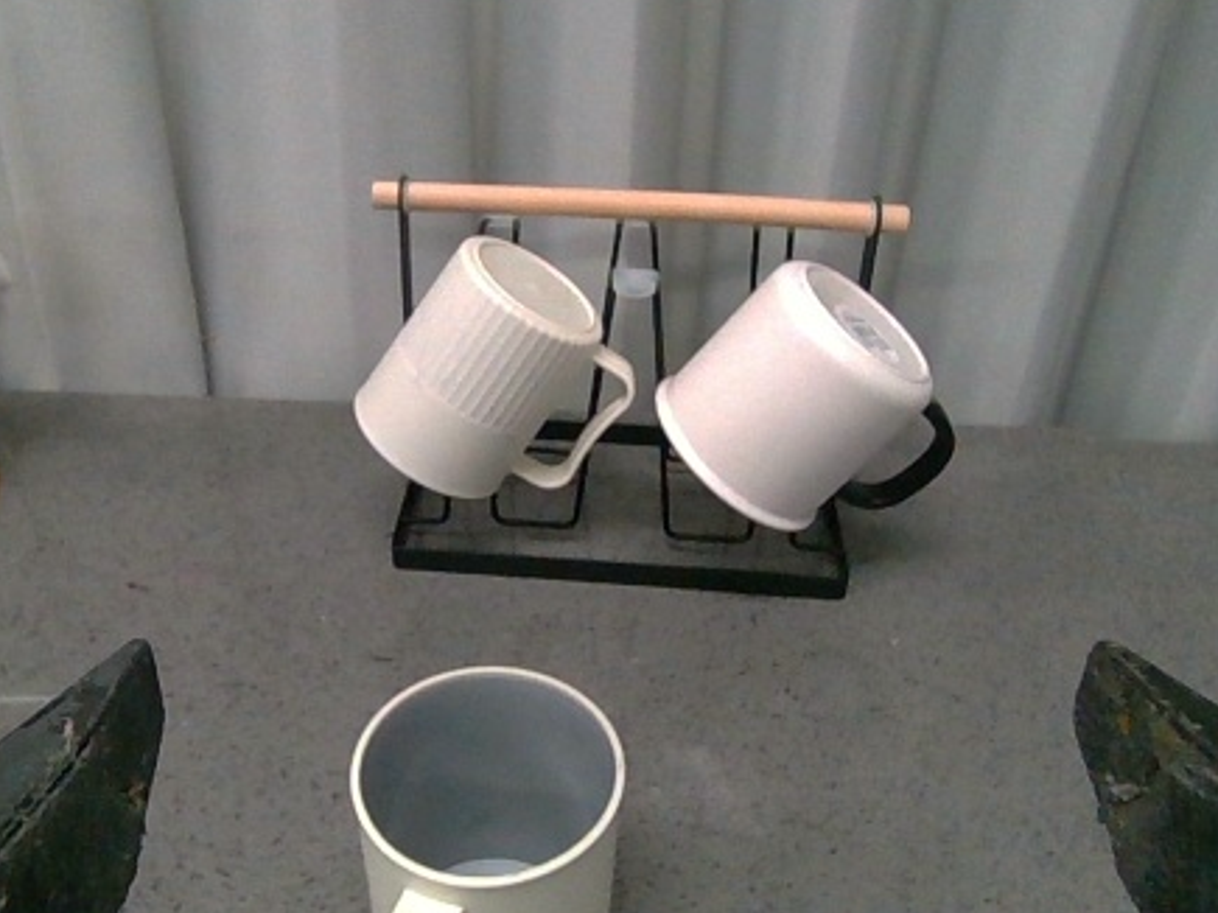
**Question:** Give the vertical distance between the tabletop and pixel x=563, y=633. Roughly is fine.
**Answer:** About 0 centimetres

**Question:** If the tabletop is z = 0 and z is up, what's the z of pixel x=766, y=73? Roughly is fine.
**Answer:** About 20 centimetres

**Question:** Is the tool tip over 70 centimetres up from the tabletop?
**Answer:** No

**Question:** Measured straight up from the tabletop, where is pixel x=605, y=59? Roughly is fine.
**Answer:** About 21 centimetres

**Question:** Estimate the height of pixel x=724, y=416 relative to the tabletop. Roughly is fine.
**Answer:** About 11 centimetres

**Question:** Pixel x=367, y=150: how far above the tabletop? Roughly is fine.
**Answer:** About 17 centimetres

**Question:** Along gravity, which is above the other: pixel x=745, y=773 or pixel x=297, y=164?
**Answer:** Pixel x=297, y=164

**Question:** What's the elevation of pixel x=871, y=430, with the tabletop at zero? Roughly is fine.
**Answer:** About 11 centimetres

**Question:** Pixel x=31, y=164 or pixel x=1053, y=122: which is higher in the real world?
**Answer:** Pixel x=1053, y=122

